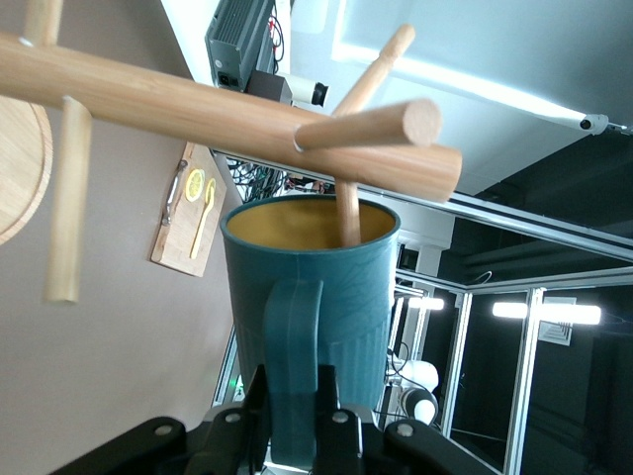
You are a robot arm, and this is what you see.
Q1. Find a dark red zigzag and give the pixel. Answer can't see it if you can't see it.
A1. can't see it

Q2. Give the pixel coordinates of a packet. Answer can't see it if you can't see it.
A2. can't see it

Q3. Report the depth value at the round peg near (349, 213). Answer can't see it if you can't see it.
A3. 16.8 cm

